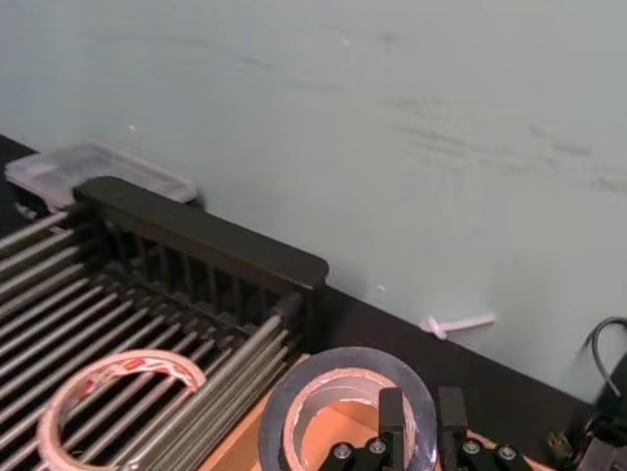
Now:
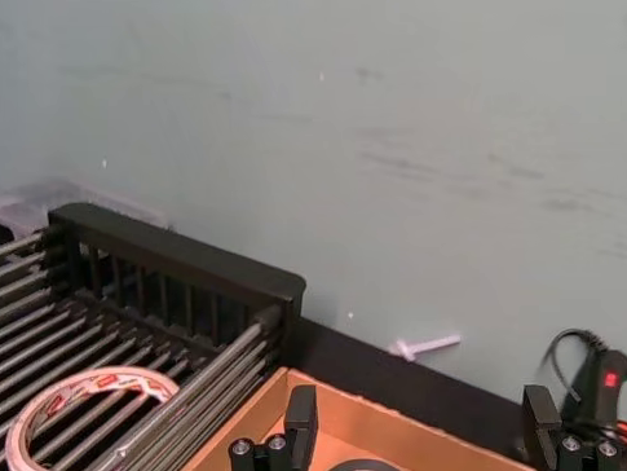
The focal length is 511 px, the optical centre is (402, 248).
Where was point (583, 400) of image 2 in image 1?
[624, 396]
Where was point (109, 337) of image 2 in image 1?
[138, 314]
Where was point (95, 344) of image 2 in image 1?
[125, 322]
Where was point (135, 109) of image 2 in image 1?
[155, 72]
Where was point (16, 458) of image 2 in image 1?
[47, 448]
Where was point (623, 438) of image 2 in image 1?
out of view
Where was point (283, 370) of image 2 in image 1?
[305, 357]
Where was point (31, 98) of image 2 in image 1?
[56, 60]
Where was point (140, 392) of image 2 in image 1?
[167, 375]
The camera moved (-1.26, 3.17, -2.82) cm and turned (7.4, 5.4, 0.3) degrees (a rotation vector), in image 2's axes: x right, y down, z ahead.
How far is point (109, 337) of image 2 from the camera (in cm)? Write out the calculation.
Match in image 1: (138, 314)
Lens distortion: small
Corrected for the turn = (138, 314) rotated by (-7.4, -5.4, -0.3) degrees = (66, 390)
Shift in y = 390 - 337 = 53 px
Pixels from centre = 390 - 248 = 142 px
Depth = (focal length * move down - pixels from centre * move ahead) / shift = (511 * 3.17 - 142 * (-2.82)) / 53 = (1619.87 - (-400.44)) / 53 = 2020.31 / 53 = 38.1 cm
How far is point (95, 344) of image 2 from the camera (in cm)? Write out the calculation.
Match in image 1: (125, 322)
Lens distortion: small
Corrected for the turn = (125, 322) rotated by (-7.4, -5.4, -0.3) degrees = (50, 399)
Shift in y = 399 - 344 = 55 px
Pixels from centre = 399 - 248 = 151 px
Depth = (focal length * move down - pixels from centre * move ahead) / shift = (511 * 3.17 - 151 * (-2.82)) / 55 = (1619.87 - (-425.82)) / 55 = 2045.69 / 55 = 37.2 cm
